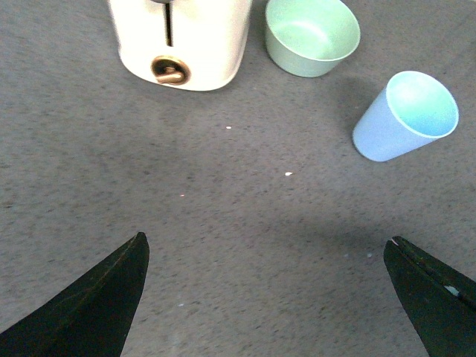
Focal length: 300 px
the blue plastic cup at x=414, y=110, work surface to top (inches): 3
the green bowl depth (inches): 16
